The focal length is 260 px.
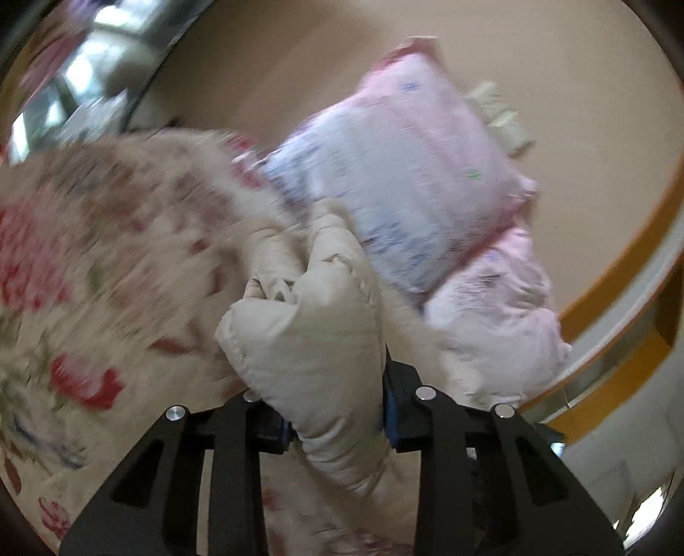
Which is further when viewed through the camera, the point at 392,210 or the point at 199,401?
the point at 392,210

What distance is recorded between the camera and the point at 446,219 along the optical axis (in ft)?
1.435

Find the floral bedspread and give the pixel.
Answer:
[107,265]

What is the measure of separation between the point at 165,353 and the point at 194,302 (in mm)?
53

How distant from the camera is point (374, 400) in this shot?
0.085 m

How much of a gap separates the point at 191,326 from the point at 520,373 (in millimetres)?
684

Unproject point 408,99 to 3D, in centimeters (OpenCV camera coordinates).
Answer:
(11.9, -31.4, 37.7)

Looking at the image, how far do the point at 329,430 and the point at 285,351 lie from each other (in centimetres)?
3.2

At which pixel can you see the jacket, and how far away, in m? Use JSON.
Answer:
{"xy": [308, 334], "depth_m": 0.074}

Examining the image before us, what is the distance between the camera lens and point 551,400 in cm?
110.6

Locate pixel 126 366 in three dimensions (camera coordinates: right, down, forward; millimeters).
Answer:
(-128, 53, 113)

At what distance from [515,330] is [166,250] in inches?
25.77

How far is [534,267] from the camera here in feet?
1.533

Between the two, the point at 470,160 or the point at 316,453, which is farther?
the point at 470,160

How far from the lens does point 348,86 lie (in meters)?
0.462

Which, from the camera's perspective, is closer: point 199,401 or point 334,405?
point 334,405

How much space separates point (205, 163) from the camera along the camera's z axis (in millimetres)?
305

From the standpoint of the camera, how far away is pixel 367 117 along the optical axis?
38.4cm

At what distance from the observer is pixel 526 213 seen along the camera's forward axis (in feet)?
1.688
